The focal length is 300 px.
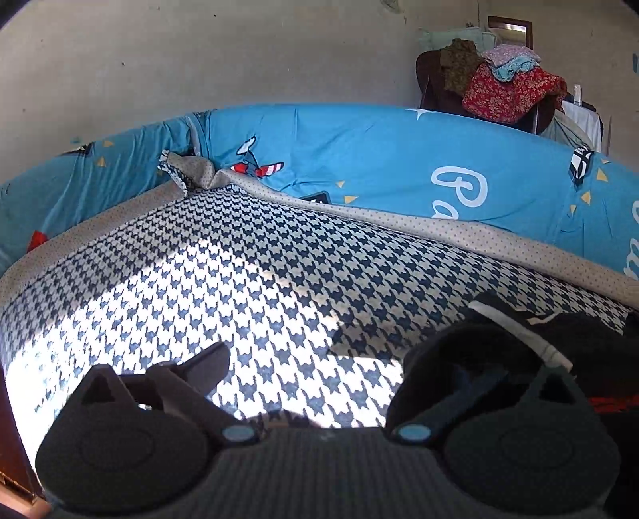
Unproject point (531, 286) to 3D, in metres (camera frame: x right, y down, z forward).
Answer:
(0.243, 0.013, 0.292)

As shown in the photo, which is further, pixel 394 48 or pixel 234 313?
pixel 394 48

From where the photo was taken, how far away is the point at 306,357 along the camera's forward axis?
23.8 centimetres

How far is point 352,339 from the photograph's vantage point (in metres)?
0.253

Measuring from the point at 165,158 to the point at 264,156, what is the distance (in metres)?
0.202

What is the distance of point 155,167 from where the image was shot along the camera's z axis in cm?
50.5

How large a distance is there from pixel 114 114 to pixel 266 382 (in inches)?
26.50

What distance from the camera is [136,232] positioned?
0.412 metres

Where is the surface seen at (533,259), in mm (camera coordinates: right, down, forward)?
(266, -21, 316)

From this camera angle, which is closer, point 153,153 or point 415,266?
point 415,266

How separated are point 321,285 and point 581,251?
35.4cm

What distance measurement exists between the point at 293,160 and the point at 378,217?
0.182m

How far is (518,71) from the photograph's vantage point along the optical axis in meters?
0.765

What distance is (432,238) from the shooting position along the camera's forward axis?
38.7 cm

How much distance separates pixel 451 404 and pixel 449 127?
40.4 cm

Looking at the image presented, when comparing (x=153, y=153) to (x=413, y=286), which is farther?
(x=153, y=153)

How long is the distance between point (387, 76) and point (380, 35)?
19.7cm

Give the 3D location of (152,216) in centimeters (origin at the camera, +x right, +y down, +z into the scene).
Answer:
(-30.9, -10.5, 45.7)

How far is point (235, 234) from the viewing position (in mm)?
400

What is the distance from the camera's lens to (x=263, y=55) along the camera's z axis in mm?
675

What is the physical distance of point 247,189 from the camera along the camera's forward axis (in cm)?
51.8

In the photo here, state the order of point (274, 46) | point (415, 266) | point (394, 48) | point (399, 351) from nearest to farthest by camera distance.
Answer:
point (399, 351)
point (415, 266)
point (274, 46)
point (394, 48)

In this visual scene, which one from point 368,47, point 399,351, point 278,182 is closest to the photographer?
point 399,351
